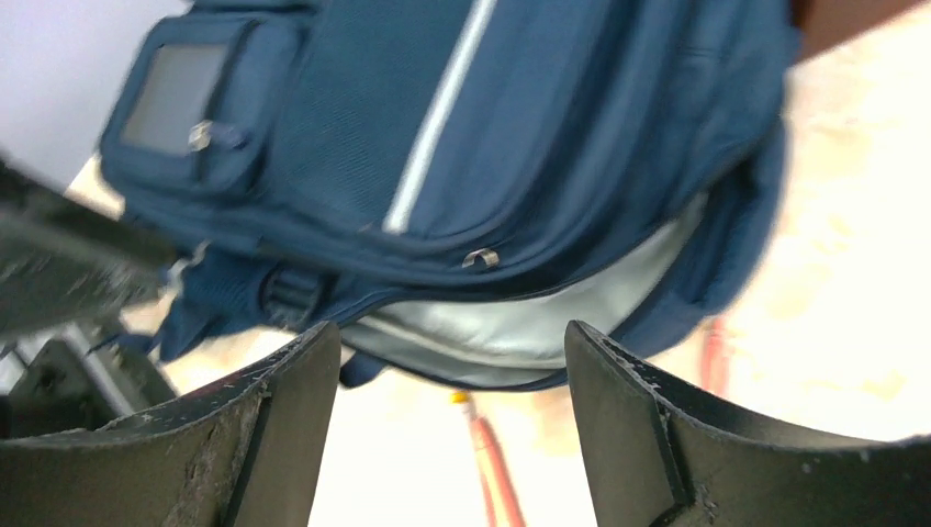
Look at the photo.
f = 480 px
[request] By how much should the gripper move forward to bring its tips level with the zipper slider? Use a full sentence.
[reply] The forward distance from the fingertips along the approach axis to the zipper slider is 0.162 m.
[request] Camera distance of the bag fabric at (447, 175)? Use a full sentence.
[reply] In this image, the depth of the bag fabric at (447, 175) is roughly 0.212 m.
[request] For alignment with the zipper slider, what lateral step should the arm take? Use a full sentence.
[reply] The lateral shift required before the jaws line up with the zipper slider is 0.147 m left.
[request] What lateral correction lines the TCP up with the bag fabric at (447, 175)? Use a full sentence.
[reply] With respect to the gripper tips, the lateral displacement of the bag fabric at (447, 175) is 0.004 m left.
